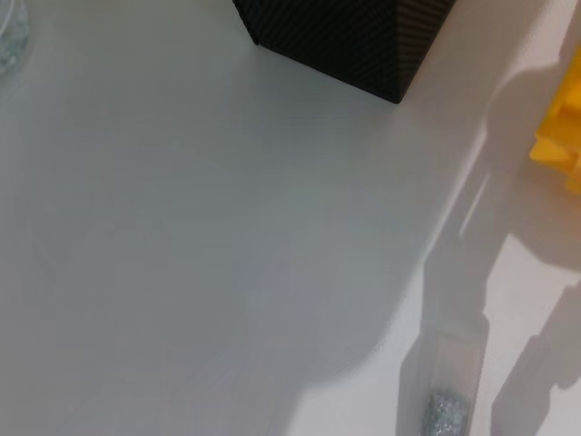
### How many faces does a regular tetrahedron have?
Four faces.

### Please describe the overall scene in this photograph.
The photograph shows a pale, smooth surface, much of which lies in shadow. A dark, ridged object stands at the top, a bright yellow object is partly visible at the right edge, and clear containers with glittery contents appear at the upper left and near the bottom. Strong light casts distinct shadows across the right side.

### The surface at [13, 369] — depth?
23 cm.

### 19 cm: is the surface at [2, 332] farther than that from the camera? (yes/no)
Yes.

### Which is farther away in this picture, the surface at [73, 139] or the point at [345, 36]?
The surface at [73, 139].

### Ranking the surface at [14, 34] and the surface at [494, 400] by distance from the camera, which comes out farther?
The surface at [14, 34].

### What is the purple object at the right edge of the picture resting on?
The object at the right edge is yellow, not purple; it appears above a pale surface.

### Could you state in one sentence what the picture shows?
The picture shows a few partly visible objects, including a black ridged one, a yellow one and clear containers with glittery contents, around a largely empty pale surface crossed by shadows.

